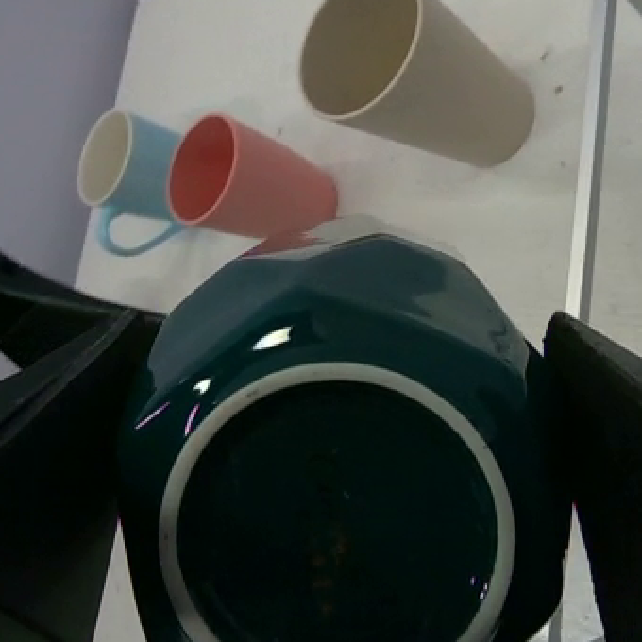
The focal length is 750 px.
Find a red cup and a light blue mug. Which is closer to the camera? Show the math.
Red cup: pixel (236, 182), depth ~ 47.1 cm
Light blue mug: pixel (129, 150), depth ~ 57.5 cm
Compare the depths: 47.1 < 57.5
Closer: red cup
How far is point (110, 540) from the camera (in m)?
0.112
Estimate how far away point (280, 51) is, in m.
0.646
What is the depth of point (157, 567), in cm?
9.6
